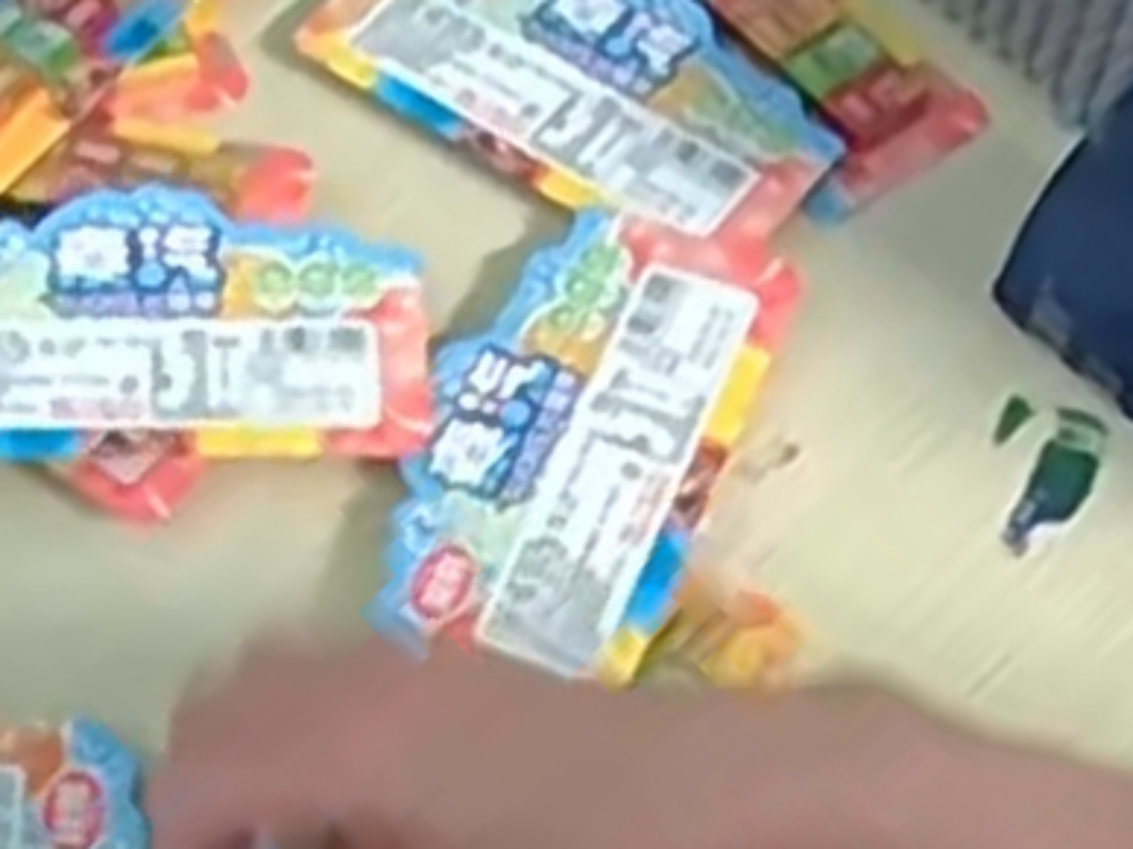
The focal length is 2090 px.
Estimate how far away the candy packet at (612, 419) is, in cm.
52.7
